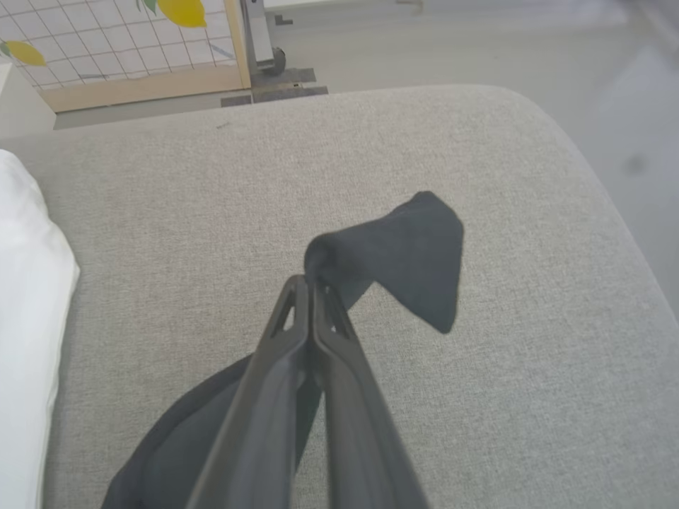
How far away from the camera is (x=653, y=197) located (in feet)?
2.49

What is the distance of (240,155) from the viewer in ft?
0.92

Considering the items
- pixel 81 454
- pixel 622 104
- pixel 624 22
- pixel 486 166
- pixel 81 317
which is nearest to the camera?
pixel 81 454

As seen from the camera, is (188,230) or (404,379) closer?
(404,379)

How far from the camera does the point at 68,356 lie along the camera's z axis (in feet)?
0.65

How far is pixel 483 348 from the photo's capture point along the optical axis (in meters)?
0.23

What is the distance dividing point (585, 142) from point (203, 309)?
35.37 inches

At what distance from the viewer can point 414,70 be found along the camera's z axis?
2.858 ft

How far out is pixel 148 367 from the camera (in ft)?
0.65

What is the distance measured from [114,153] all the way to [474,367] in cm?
31.8

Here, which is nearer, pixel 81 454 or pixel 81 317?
pixel 81 454

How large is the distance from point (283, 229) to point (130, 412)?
0.15 m

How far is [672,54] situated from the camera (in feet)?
3.10

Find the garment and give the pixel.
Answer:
[409, 257]

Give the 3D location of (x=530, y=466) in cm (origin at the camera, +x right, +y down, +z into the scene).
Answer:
(10.5, 11.7, 20.2)

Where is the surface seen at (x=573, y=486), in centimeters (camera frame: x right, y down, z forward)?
(12.7, 12.6, 20.0)

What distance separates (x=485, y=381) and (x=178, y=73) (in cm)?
81.9

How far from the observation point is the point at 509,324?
0.774 ft
